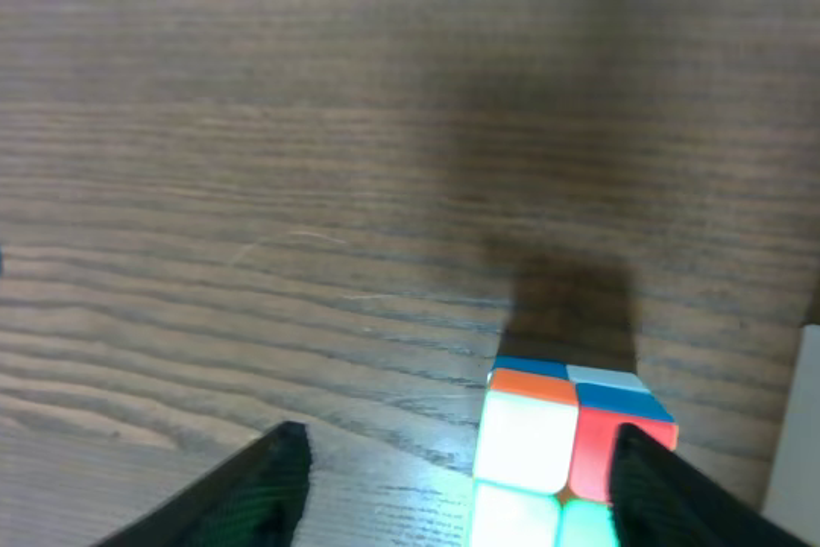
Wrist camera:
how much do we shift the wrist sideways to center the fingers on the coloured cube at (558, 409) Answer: right by 2.8 centimetres
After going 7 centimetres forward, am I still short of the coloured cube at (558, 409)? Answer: no
